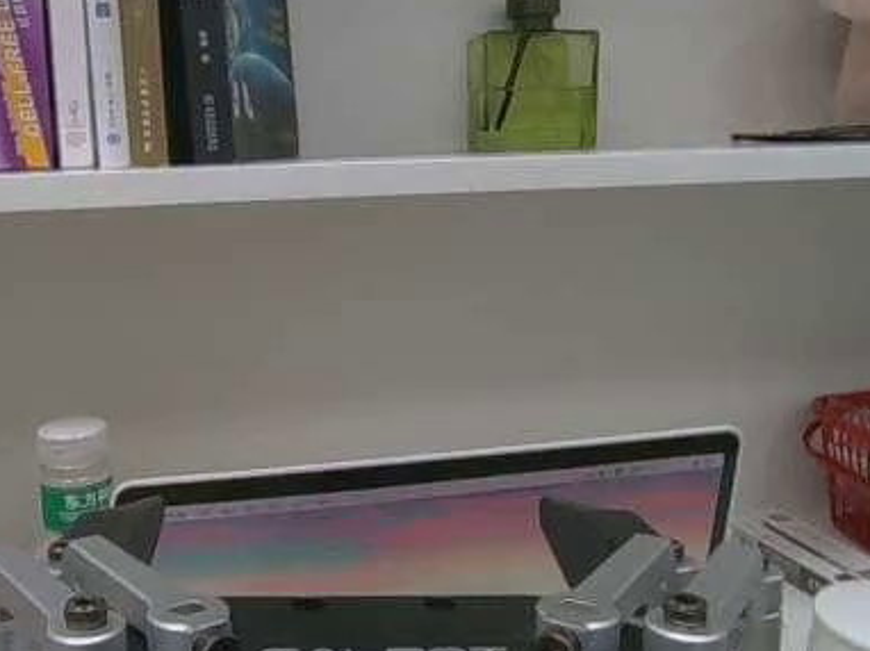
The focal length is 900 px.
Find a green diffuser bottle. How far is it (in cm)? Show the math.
Position in the image: (529, 71)
Endpoints: (470, 71), (597, 71)
Apparent span = 597 − 470 = 127 px
Real span ≈ 9.7 cm
Distance = focal length × real span / apparent span = 900 × 9.7 / 127 = 68.7 cm
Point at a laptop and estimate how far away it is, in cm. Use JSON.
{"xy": [424, 526], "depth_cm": 41.9}
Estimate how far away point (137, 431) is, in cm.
71.1
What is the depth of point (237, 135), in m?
0.51
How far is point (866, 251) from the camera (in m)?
0.80
